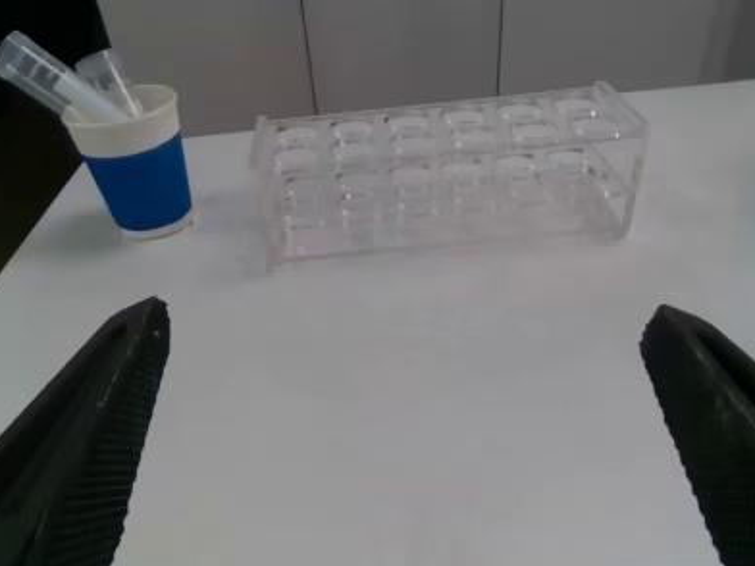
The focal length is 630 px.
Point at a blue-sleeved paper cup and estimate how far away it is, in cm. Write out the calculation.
Position in the image: (133, 151)
Edges: (124, 122), (162, 235)
Size in the image = sqrt((162 - 124)^2 + (235 - 122)^2) = 119 px
Physical size: about 8.6 cm
Distance from the camera = focal length * physical size / size in the image = 630 * 8.6 / 119 = 45.5 cm
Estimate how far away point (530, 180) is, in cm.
39.4
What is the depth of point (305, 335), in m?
0.36
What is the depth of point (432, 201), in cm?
40.0
